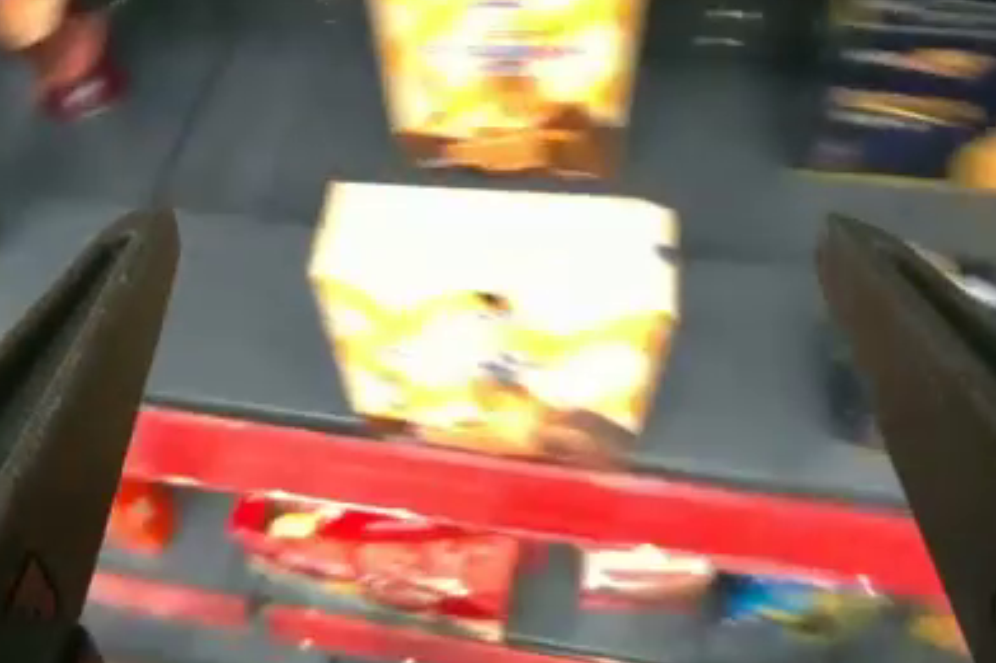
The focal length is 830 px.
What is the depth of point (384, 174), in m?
0.492
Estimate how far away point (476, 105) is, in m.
0.433
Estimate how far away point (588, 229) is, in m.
0.282
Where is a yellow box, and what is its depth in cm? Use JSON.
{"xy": [494, 293], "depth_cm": 27.1}
